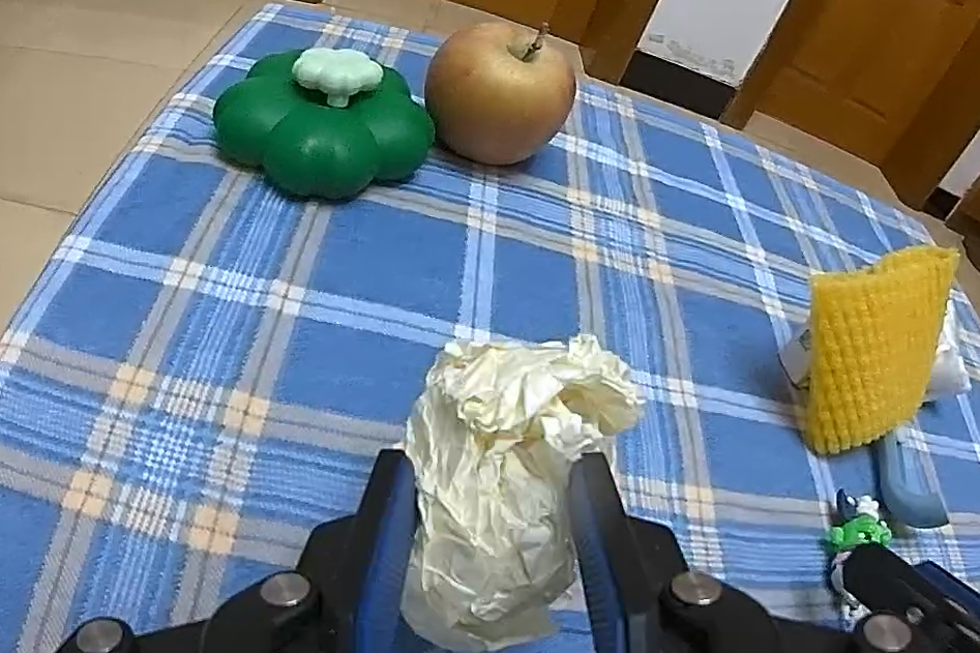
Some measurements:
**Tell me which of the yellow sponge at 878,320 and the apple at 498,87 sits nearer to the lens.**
yellow sponge

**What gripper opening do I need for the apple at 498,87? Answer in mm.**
67

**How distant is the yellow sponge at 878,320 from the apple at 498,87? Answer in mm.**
185

